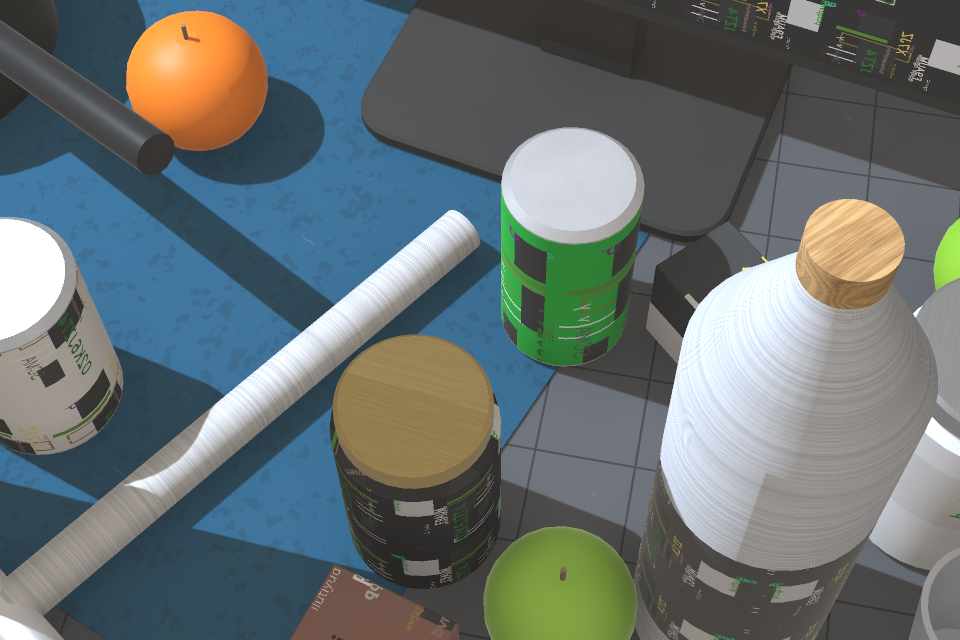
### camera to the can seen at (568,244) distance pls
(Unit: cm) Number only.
69.1

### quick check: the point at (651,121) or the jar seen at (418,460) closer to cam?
jar seen at (418,460)

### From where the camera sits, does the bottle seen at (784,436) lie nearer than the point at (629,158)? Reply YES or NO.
YES

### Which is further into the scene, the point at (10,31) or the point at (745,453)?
point at (10,31)

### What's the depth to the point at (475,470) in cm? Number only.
64.3

